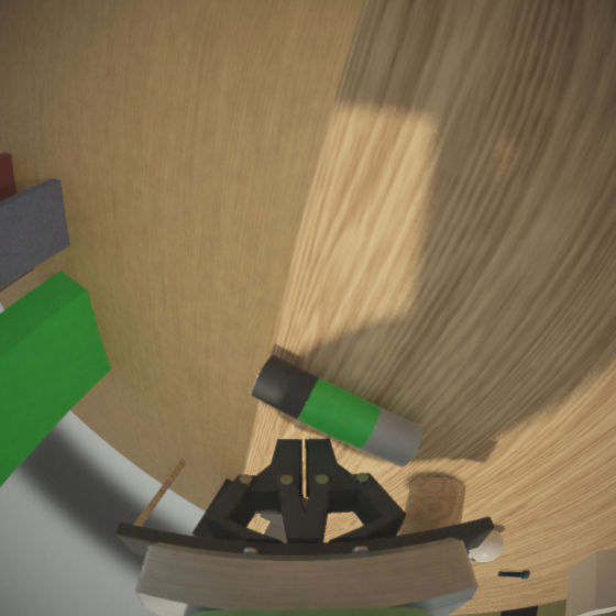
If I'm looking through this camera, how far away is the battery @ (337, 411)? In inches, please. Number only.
4.3

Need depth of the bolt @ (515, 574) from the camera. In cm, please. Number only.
18.1

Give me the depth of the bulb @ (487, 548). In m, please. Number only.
0.134

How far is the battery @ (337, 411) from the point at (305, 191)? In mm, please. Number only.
747

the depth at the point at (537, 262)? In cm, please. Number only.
6.9

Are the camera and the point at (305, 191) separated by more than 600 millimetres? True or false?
true

